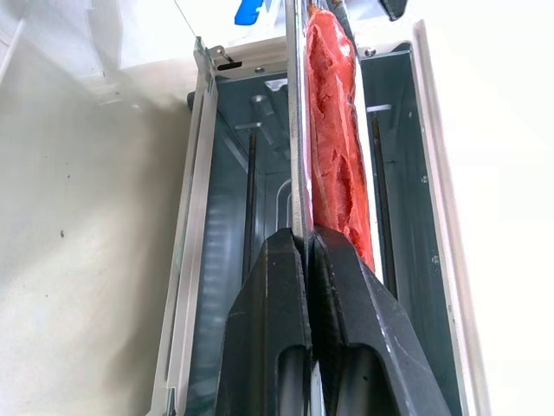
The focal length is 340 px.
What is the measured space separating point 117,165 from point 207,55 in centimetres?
10.7

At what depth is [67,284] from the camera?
20.3 centimetres

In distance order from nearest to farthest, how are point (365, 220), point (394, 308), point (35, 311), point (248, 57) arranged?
point (394, 308)
point (365, 220)
point (35, 311)
point (248, 57)

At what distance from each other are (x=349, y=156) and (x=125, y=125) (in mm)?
227

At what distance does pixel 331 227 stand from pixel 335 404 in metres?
0.04

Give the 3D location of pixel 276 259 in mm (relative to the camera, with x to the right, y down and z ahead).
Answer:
(1, 11, 72)

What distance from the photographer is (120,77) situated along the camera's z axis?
0.28m

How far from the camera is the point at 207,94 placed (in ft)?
0.85

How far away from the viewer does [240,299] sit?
0.07 meters

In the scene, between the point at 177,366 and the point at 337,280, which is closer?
the point at 337,280

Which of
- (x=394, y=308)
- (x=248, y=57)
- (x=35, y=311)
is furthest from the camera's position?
(x=248, y=57)

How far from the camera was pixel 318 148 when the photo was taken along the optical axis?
0.338ft

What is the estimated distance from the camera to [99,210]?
23.6 centimetres

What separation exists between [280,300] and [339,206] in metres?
0.04

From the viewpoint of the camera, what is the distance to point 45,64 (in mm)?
210

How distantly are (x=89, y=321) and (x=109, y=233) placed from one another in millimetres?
60

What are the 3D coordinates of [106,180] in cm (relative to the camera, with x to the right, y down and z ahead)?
(-12.0, -1.9, 24.6)

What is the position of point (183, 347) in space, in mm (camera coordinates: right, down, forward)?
(-51, 81, 197)

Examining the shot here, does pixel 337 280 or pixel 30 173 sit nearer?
pixel 337 280

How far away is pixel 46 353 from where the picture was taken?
18.5cm

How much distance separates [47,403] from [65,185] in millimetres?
123

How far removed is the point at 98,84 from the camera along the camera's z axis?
25.2 centimetres

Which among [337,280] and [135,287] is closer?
[337,280]
